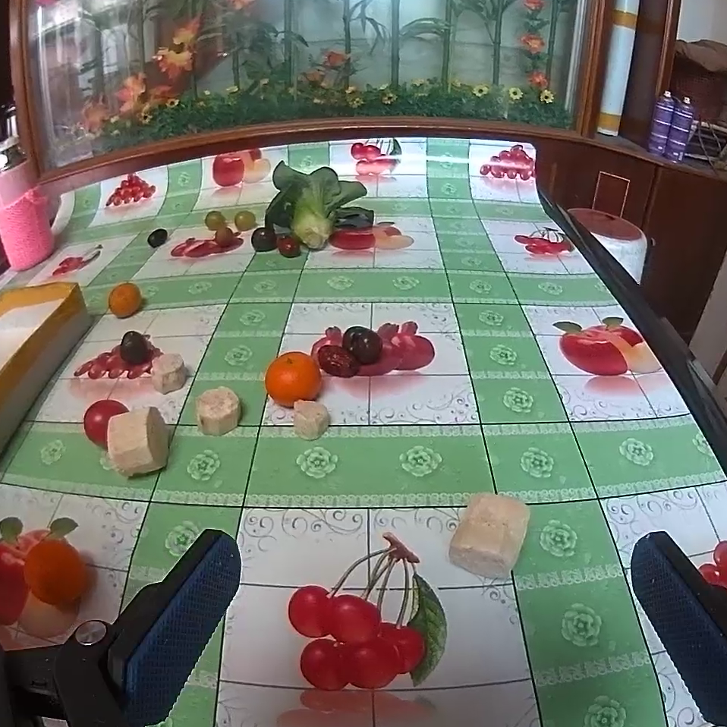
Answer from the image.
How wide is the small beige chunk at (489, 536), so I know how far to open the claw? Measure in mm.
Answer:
29 millimeters
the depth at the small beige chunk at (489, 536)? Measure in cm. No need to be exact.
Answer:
19 centimeters
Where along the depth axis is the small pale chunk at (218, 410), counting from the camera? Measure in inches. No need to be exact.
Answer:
10 inches
